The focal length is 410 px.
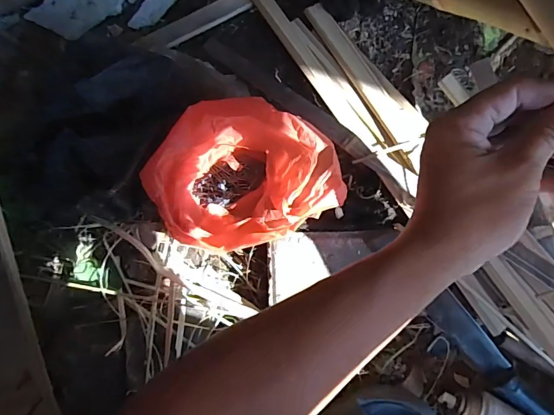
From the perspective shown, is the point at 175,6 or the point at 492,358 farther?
the point at 175,6

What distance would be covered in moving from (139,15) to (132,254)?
1.060ft

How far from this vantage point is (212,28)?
0.548 metres

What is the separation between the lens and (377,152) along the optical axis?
495 millimetres

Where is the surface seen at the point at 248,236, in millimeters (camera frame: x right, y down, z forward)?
(-35, 34, 500)

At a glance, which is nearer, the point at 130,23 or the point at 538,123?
the point at 538,123

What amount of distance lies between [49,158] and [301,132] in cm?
26.9

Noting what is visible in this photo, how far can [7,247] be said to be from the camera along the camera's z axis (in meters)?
0.332

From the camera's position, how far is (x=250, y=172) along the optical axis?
1.742 feet

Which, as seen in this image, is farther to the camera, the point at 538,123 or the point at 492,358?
the point at 492,358

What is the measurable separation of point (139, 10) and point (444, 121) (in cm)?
45.5

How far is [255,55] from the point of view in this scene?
1.805 feet

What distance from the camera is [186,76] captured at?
19.70 inches

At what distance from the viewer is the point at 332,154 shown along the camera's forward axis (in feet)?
1.450

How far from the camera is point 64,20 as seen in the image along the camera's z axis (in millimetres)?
522

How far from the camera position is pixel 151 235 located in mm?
534

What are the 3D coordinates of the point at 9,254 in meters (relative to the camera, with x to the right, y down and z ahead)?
(-0.220, 0.038, 0.338)

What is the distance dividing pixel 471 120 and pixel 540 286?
12.59 inches

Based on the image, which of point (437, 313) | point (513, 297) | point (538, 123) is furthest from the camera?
point (437, 313)

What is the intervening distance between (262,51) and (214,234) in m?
0.258

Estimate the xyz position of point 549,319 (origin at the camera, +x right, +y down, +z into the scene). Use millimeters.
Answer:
(302, 123, 464)

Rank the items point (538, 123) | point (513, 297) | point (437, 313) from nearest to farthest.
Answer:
point (538, 123) → point (513, 297) → point (437, 313)

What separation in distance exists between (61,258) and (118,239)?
0.077m
